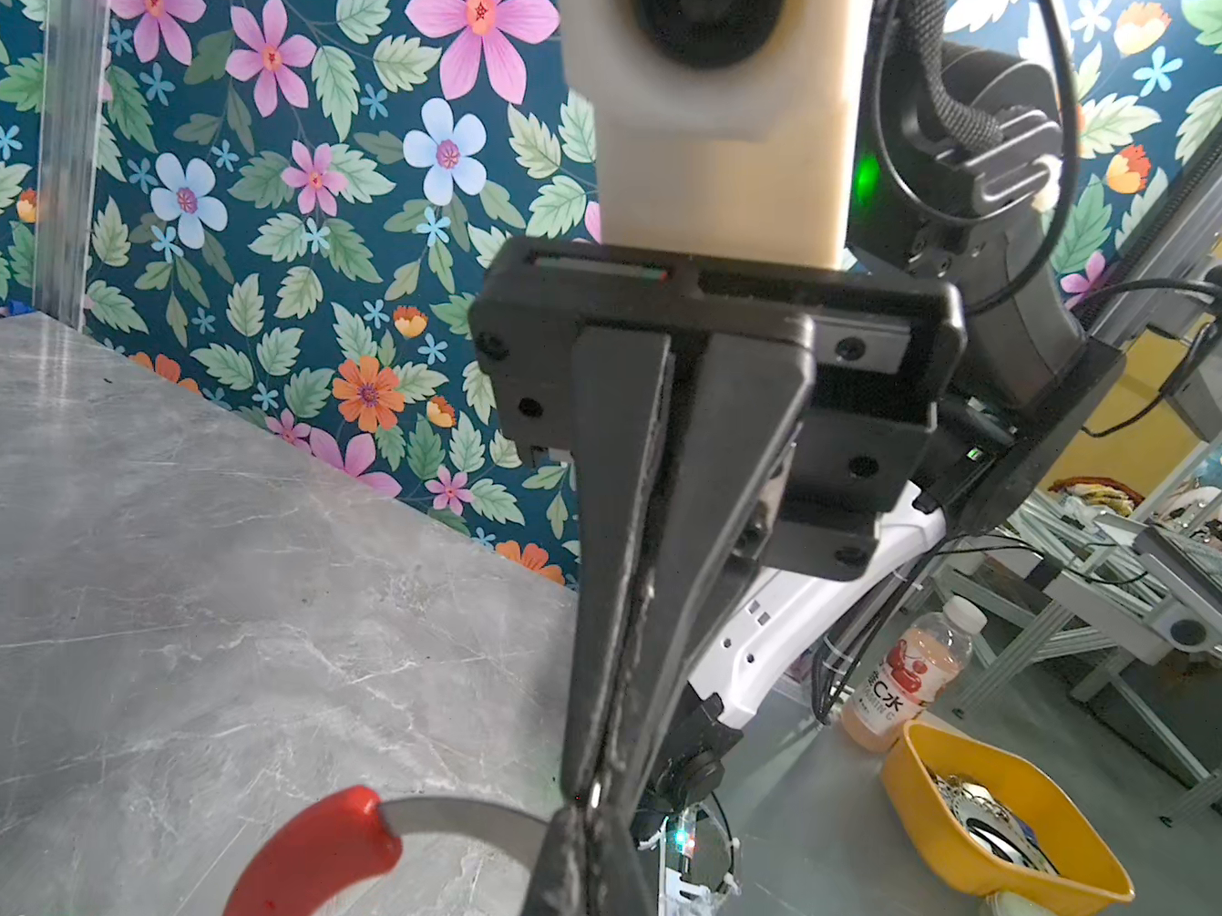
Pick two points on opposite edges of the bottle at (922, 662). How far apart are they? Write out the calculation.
Physical size ≈ 19.8 cm
Edge pixels: (853, 739), (975, 606)
Apparent size = √((975 − 853)² + (739 − 606)²) = 180 px
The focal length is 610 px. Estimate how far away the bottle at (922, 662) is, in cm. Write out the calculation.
Distance from the camera = focal length × physical size / apparent size = 610 × 19.8 / 180 = 67.1 cm
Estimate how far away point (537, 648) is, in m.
0.62
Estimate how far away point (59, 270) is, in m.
0.69
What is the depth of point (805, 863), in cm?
54.8
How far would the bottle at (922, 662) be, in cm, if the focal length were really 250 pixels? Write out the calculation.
Distance from the camera = focal length × physical size / apparent size = 250 × 19.8 / 180 = 27.5 cm
